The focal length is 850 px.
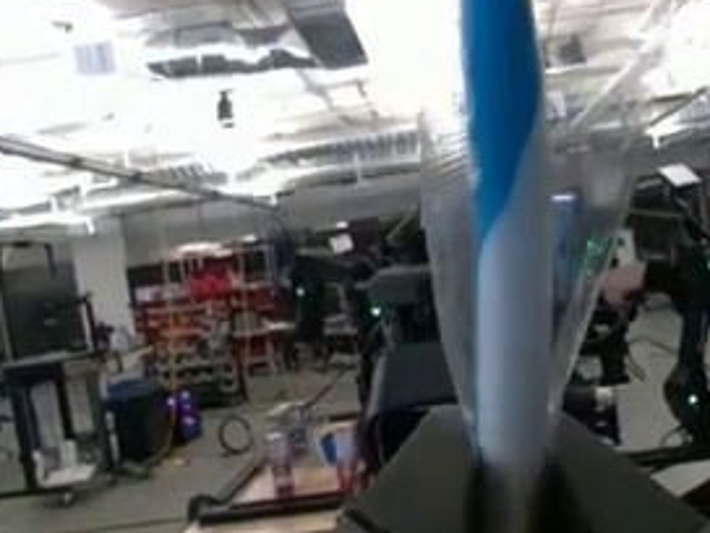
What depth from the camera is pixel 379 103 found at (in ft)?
18.68

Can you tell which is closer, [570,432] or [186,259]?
[570,432]

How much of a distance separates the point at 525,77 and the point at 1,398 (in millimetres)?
6212

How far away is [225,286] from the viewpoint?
5.83m

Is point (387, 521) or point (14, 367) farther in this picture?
point (14, 367)

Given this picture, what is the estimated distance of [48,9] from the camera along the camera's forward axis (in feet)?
15.39

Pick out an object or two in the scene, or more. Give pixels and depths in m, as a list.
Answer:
- wrapped toothbrush (497, 233): 0.083 m

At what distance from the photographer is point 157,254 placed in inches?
229.15

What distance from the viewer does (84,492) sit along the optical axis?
5611 mm

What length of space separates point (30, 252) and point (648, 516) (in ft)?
20.10

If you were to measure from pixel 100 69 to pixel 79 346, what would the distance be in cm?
180.6

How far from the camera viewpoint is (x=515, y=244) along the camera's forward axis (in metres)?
0.08

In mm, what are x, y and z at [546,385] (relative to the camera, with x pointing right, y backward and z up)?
(20, -86, -12)

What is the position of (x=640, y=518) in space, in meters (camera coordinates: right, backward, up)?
(0.025, -0.072, -0.022)

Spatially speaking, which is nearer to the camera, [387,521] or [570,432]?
[387,521]

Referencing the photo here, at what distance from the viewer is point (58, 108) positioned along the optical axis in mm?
5546

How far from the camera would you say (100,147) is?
5747mm

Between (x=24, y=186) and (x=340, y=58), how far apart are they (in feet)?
7.36
